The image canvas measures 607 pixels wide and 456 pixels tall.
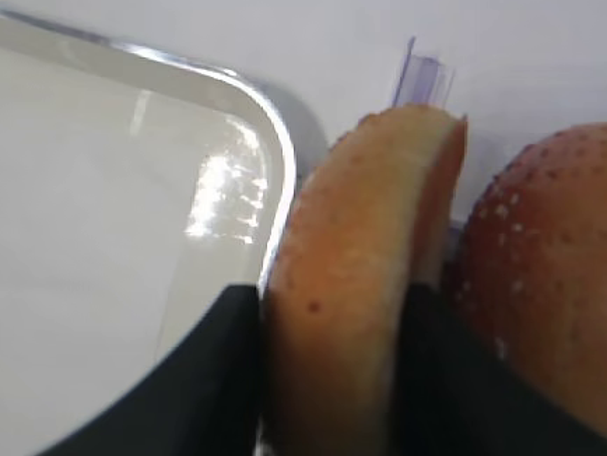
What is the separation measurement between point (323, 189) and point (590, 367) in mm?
53

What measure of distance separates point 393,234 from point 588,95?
12.7cm

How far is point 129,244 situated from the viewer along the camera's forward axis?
21.8cm

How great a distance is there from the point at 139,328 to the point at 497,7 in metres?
0.148

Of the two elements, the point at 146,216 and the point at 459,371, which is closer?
the point at 459,371

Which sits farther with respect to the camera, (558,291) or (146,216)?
(146,216)

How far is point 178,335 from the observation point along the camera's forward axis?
0.714 feet

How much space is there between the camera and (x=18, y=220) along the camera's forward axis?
0.221m

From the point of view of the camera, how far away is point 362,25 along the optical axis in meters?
0.206

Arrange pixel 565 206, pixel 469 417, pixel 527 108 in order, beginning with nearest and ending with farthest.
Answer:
pixel 469 417
pixel 565 206
pixel 527 108

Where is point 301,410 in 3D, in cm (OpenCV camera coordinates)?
(0.0, 2.7, 10.2)

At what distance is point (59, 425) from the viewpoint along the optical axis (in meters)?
0.224

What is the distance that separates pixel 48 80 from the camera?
218 millimetres

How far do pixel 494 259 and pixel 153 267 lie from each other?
120 mm

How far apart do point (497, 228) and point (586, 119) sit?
0.086 metres

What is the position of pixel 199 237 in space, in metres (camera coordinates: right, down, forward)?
(-0.033, 0.003, 0.215)

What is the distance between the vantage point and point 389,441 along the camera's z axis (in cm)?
10.3

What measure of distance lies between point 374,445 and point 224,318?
2.9cm

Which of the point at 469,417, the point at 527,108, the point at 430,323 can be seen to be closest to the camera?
the point at 469,417

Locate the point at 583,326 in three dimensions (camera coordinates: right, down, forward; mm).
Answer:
(47, 16, 114)

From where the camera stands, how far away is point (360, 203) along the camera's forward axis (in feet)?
0.346

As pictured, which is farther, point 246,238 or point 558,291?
point 246,238

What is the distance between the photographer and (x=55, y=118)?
0.218 m
